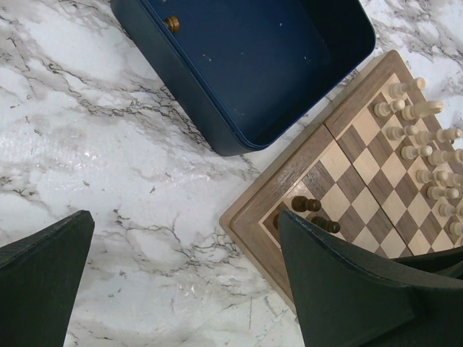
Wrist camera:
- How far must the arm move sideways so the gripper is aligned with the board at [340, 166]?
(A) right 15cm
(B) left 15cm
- A
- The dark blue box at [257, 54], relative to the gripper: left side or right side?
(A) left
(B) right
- B
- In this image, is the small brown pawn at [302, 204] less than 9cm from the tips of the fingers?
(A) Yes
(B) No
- B
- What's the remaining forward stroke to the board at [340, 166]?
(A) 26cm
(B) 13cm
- B
